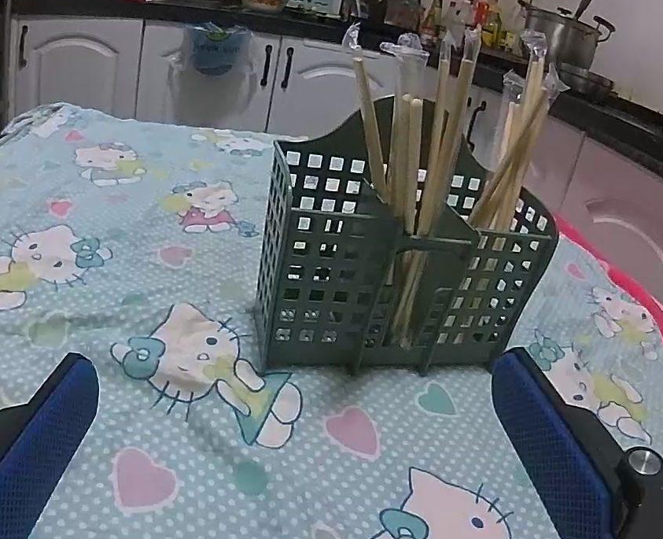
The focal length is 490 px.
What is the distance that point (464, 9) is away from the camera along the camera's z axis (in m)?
1.631

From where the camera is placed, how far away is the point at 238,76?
53.07 inches

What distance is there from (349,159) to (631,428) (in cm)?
28.8

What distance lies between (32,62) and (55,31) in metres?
0.120

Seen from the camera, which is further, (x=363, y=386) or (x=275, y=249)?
(x=363, y=386)

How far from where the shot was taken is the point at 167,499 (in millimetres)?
195

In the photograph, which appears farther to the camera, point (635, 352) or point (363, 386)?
point (635, 352)

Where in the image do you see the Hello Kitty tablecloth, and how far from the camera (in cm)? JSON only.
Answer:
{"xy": [148, 483], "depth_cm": 20.0}

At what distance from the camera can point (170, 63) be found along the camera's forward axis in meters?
1.277

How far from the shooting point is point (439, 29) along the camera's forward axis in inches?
70.66

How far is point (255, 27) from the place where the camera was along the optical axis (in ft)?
4.219

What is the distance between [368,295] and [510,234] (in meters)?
0.094

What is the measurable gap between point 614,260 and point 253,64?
112.1cm

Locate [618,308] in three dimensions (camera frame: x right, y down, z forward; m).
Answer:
(0.307, 0.047, 0.453)

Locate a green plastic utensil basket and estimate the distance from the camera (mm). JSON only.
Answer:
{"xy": [399, 270], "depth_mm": 279}

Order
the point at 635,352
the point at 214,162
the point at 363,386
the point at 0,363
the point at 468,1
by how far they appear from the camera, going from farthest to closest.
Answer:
the point at 468,1 > the point at 214,162 > the point at 635,352 > the point at 363,386 > the point at 0,363

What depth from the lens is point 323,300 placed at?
277 millimetres

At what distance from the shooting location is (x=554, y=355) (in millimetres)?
367

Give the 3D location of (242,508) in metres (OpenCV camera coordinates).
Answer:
(-0.038, 0.111, 0.202)
